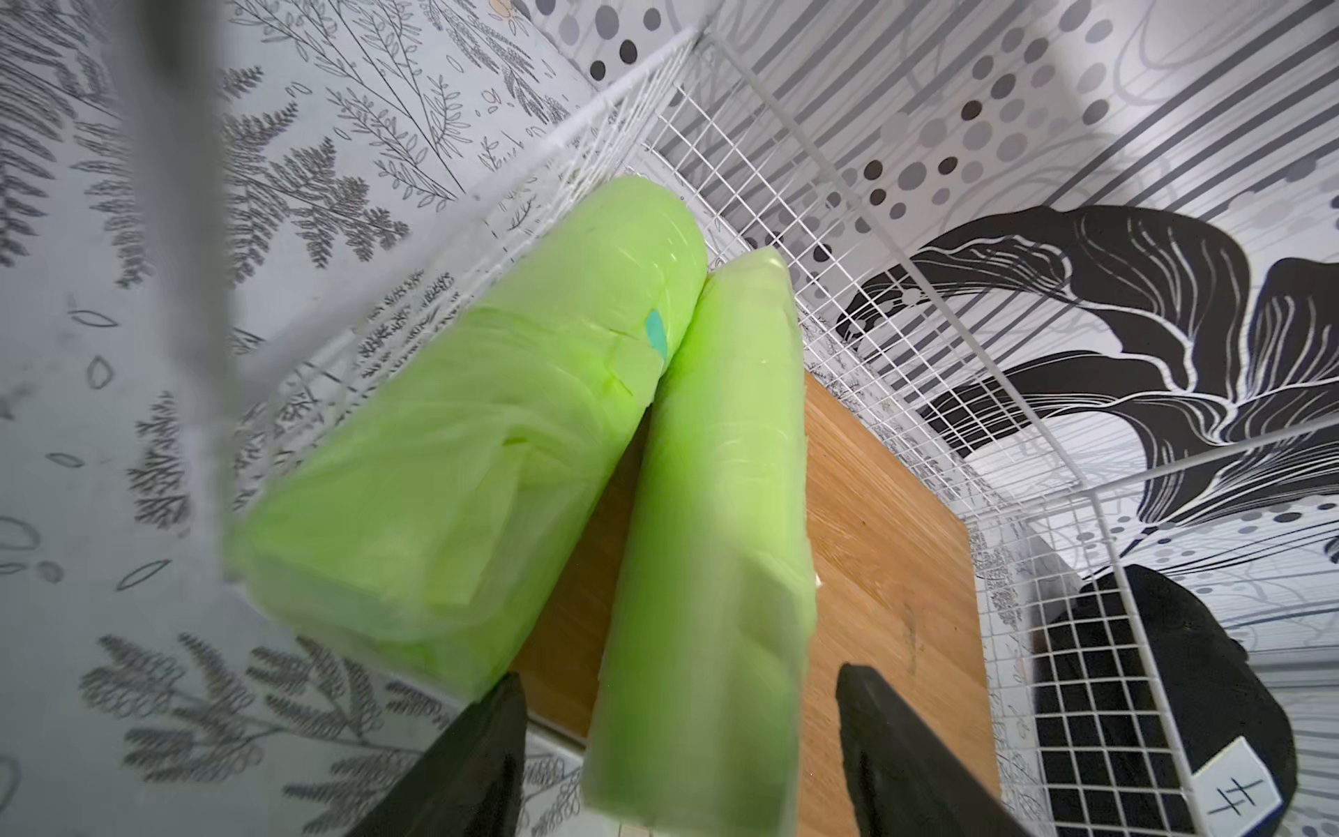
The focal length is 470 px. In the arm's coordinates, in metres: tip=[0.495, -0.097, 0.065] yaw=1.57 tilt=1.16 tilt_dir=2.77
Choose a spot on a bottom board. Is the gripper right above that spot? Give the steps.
Bottom board: pixel (883, 523)
Going straight down, the gripper lands at: (678, 687)
Error right in the image ≈ 0.166 m
Error up in the image ≈ 0.080 m
Image right, in the arm's axes = (cos(yaw), sin(yaw)) = (cos(1.57), sin(1.57)) = (0.001, 1.000)
Image up, in the arm's axes = (-sin(yaw), cos(yaw)) = (-1.000, 0.001)
Move = error right × image right + error up × image up = 0.166 × (0.001, 1.000) + 0.080 × (-1.000, 0.001) = (-0.080, 0.166) m
New position = tip + move = (0.495, -0.097) + (-0.080, 0.166) = (0.415, 0.069) m
Length of the move = √((-0.080)² + 0.166²) = 0.184 m
Lined up (within 0.02 m)? 0.184 ≥ 0.02, so no
